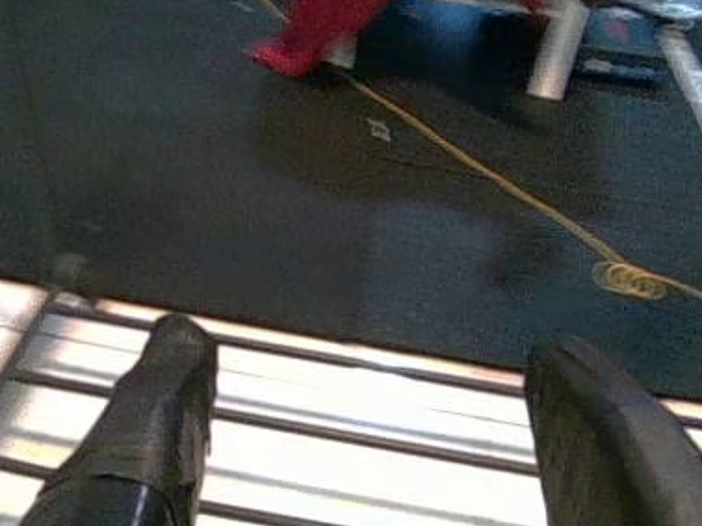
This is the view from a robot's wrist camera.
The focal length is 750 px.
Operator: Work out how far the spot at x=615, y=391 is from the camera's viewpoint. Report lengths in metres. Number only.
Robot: 0.085
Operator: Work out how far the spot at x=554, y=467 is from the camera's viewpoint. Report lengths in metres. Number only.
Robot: 0.093
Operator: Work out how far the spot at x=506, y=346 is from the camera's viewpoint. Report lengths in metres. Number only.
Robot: 1.064
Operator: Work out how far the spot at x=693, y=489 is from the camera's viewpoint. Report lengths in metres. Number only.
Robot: 0.071
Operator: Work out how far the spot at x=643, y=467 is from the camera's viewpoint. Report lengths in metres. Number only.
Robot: 0.074
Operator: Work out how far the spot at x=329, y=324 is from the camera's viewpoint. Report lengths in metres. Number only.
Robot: 1.055
